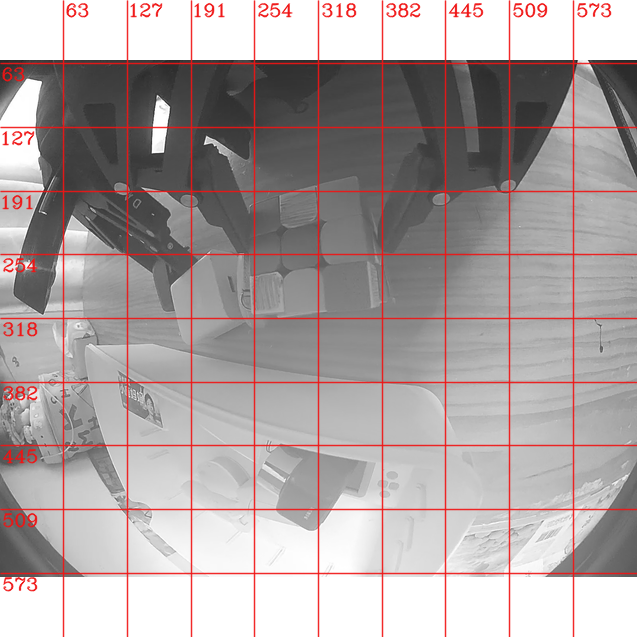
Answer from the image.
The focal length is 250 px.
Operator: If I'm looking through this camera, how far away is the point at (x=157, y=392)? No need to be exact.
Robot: 0.09 metres
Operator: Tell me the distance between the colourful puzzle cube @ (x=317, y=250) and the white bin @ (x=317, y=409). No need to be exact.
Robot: 0.06 metres
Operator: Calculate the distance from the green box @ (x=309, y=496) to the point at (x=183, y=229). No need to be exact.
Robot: 0.24 metres
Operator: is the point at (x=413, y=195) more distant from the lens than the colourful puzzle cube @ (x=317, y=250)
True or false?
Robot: false
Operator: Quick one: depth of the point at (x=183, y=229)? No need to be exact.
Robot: 0.21 metres
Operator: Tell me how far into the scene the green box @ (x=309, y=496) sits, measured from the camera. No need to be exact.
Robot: 0.09 metres
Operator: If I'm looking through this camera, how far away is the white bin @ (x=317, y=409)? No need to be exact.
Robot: 0.09 metres
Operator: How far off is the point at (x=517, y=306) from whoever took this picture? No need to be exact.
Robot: 0.10 metres
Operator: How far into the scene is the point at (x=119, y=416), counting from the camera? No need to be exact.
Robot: 0.19 metres
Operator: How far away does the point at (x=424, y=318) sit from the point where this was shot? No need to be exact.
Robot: 0.13 metres
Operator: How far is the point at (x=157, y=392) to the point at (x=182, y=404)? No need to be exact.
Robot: 0.02 metres
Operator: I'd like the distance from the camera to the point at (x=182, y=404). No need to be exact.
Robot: 0.08 metres
